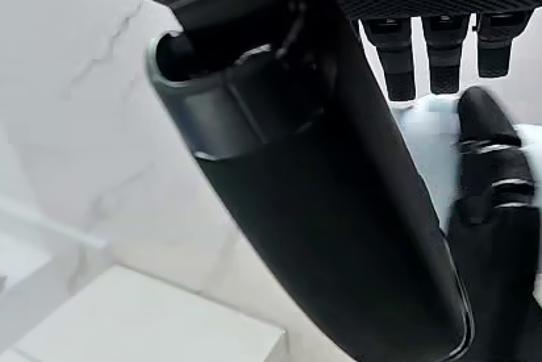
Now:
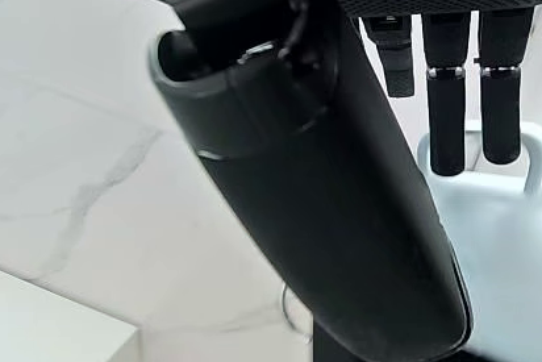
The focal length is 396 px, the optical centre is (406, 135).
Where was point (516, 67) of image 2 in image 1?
moved
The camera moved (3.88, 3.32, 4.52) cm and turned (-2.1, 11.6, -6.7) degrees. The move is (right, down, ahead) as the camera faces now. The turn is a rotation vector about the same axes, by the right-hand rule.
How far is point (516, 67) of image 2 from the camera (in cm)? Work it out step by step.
Match in image 1: it moved, so can't triangulate
Estimated depth ≈ 15.8 cm
